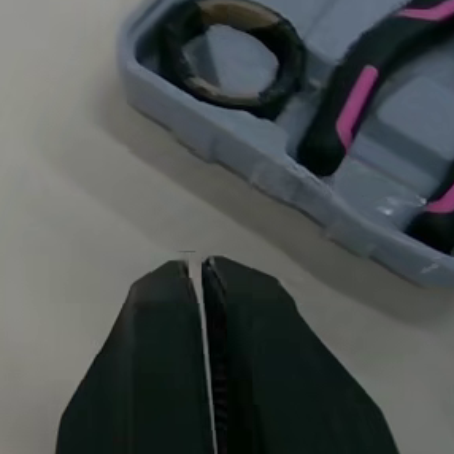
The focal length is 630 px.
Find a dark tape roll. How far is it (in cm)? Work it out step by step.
Position in the image: (205, 11)
Edges: (159, 33), (303, 71)
Size in the image = √((303 - 159)² + (71 - 33)²) = 149 px
True size ≈ 4.2 cm
Depth = focal length · true size / size in the image = 630 · 4.2 / 149 = 17.8 cm
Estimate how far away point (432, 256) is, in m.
0.152
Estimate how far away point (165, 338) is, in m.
0.074
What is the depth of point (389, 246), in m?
0.155
